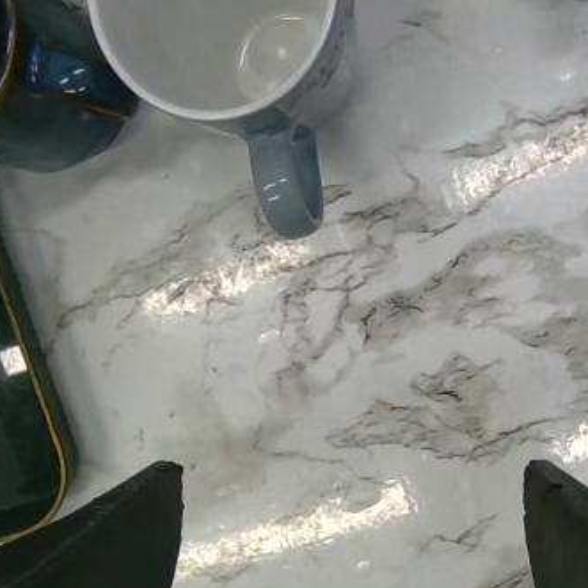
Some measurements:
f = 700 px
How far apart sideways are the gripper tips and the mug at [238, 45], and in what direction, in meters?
0.05 meters to the left, more or less.

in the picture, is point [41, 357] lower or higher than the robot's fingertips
Point [41, 357] is higher in the picture.

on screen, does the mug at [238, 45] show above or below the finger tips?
The mug at [238, 45] appears above the finger tips in the photo.

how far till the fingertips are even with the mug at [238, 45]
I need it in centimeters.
Around 19 centimeters to go.

